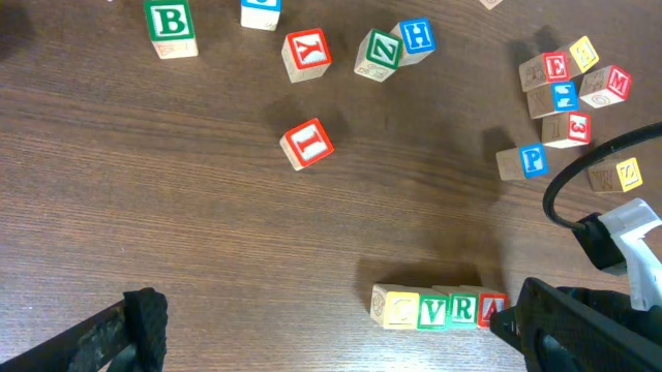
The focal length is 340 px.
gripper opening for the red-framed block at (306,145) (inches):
1.4
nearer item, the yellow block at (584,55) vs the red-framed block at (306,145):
red-framed block
